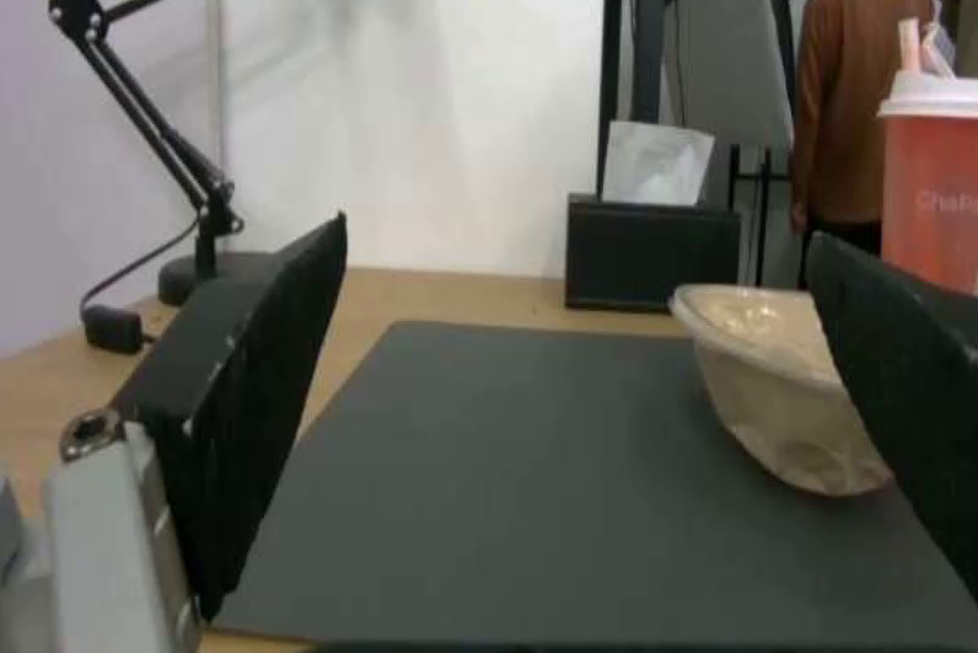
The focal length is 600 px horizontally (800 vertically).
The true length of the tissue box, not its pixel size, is 19.3 cm.
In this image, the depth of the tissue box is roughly 67.6 cm.
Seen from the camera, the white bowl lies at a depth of 31.6 cm.
